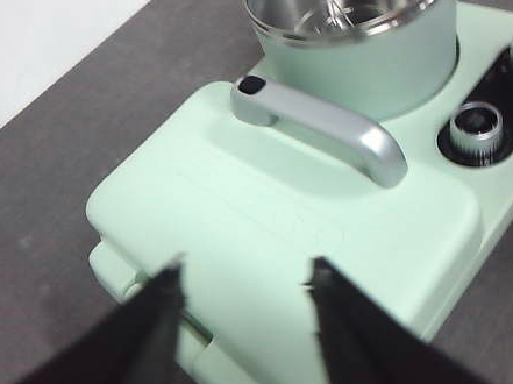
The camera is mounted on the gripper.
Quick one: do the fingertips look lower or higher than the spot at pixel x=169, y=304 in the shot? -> higher
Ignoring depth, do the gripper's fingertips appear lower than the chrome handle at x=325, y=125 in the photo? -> yes
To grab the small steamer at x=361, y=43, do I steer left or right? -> right
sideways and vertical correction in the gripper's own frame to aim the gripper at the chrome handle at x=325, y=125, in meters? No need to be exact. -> 0.05 right and 0.03 down
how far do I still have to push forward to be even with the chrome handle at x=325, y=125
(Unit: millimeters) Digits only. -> 205
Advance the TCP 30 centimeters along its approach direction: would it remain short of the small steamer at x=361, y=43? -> no
